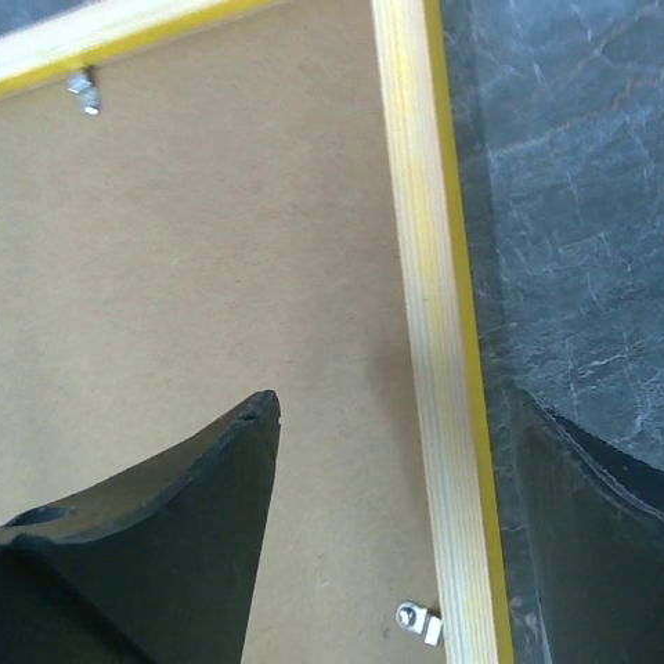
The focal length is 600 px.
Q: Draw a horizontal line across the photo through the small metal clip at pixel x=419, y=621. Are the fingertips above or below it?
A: Above.
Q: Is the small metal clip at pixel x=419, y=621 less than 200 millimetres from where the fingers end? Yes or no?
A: Yes.
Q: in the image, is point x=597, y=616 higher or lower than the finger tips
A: Lower.
